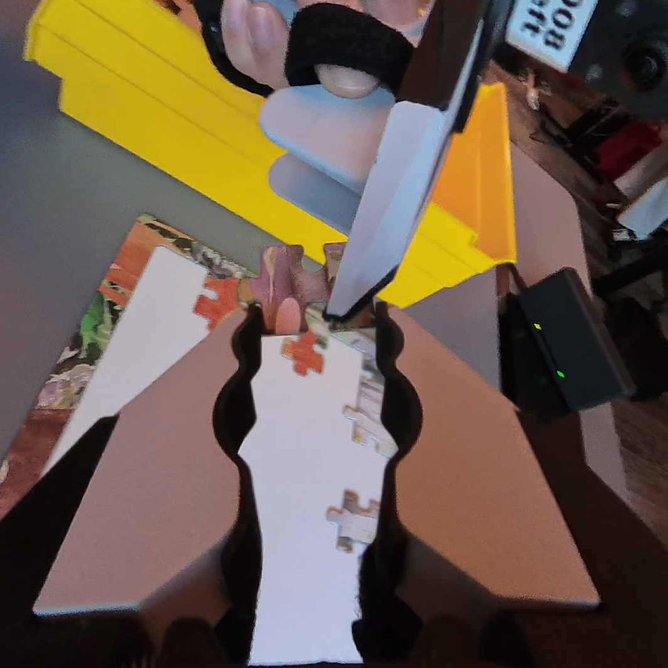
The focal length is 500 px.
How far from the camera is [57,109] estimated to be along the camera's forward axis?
30.0 centimetres

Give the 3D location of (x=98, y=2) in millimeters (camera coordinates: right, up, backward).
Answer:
(-110, 153, -239)

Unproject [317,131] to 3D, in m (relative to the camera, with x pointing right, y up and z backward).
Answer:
(-0.005, 0.064, -0.163)

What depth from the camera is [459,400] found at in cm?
9.7

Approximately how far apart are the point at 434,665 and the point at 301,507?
23.9 centimetres

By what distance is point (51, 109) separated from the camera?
11.70 inches

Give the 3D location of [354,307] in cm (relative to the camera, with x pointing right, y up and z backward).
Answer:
(0.6, 0.7, -15.0)

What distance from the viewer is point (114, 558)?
0.219 feet

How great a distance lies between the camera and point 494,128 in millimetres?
420

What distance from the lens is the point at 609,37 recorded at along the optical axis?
0.196m

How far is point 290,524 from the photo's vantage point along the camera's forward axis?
27.3 cm

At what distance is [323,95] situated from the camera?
168 mm

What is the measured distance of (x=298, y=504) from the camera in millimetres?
281
